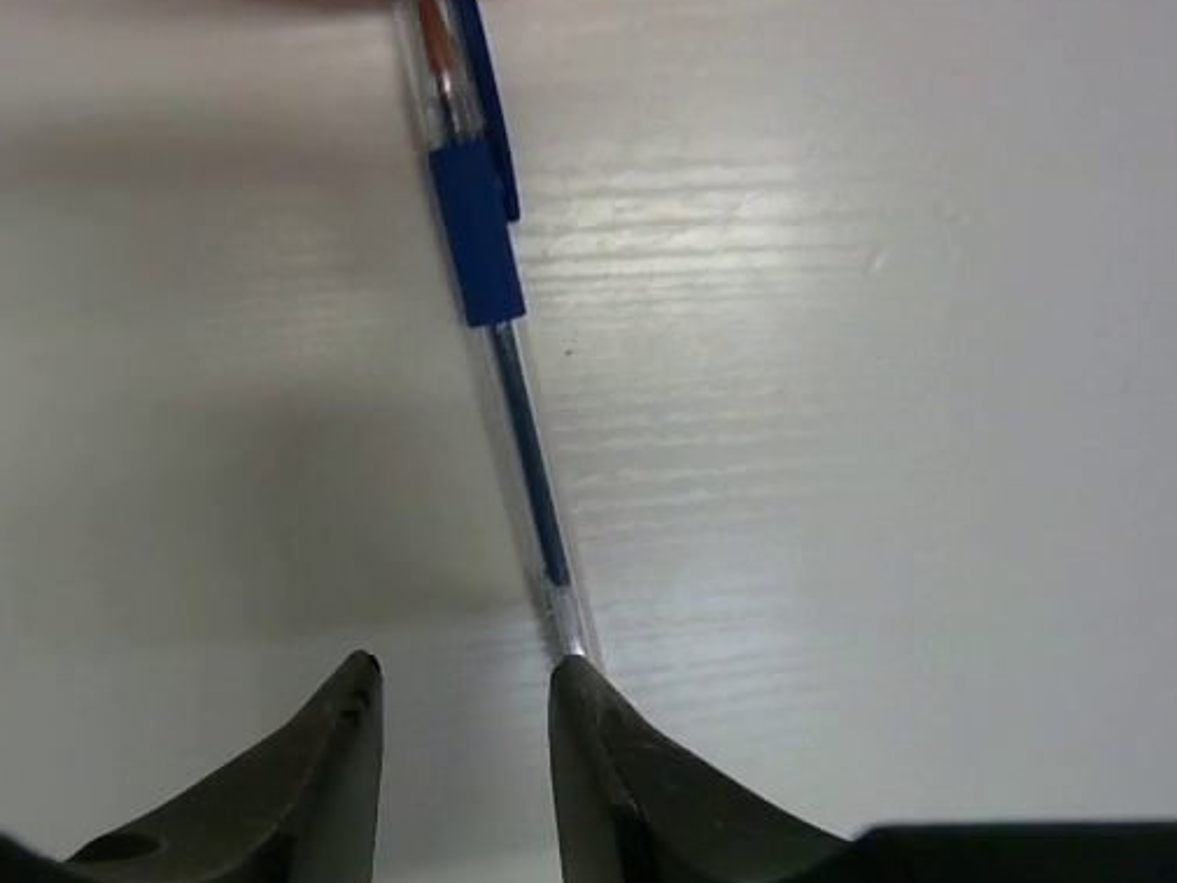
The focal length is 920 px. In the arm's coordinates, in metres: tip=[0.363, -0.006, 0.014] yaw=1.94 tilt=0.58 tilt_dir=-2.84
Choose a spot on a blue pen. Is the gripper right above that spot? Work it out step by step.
Blue pen: pixel (453, 80)
Where the gripper would land: (459, 613)
Gap right in the image ~ 0.001 m
Gap up in the image ~ 0.094 m
Image right, in the arm's axes = (cos(yaw), sin(yaw)) = (cos(1.94), sin(1.94)) = (-0.361, 0.933)
Image up, in the arm's axes = (-sin(yaw), cos(yaw)) = (-0.933, -0.361)
Move = gap right * image right + gap up * image up = 0.001 * (-0.361, 0.933) + 0.094 * (-0.933, -0.361) = (-0.088, -0.033) m
Target = tip + move = (0.363, -0.006) + (-0.088, -0.033) = (0.275, -0.039) m
Distance to move = sqrt((-0.088)**2 + (-0.033)**2) = 0.094 m
Lined up (within 0.02 m)? 0.094 >= 0.02, so no
